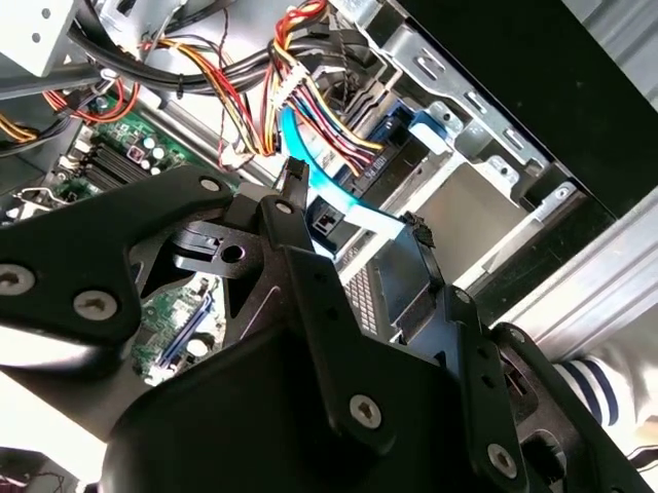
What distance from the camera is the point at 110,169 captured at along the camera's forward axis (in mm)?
320

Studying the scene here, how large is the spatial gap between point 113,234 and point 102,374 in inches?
1.03

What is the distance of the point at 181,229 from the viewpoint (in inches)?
3.75

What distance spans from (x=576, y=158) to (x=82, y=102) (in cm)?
29.6

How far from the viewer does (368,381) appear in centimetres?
7.0

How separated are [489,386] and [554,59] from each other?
12.0 centimetres

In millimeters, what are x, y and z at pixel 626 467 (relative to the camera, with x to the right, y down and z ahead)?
(64, 48, 87)

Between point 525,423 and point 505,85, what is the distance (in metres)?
0.114

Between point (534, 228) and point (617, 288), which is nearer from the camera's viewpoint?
point (534, 228)

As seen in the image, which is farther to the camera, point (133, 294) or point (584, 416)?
point (584, 416)

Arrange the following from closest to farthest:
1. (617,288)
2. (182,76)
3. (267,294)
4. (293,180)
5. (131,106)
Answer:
1. (267,294)
2. (293,180)
3. (182,76)
4. (131,106)
5. (617,288)

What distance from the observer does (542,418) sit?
97 millimetres

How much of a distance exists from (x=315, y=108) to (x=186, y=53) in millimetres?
126

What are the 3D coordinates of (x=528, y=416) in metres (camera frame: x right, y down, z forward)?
(0.050, 0.043, 0.100)

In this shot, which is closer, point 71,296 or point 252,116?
point 71,296

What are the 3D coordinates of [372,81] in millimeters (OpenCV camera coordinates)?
(29, -104, 260)

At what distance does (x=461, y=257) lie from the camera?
0.222m

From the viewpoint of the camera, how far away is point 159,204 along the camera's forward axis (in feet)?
0.294

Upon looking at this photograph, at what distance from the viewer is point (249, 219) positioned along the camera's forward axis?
111 millimetres

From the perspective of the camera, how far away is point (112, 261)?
71 mm

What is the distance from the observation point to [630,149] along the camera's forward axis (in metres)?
0.157

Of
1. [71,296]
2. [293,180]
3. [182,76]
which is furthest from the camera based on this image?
[182,76]

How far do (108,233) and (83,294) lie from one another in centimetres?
1.6
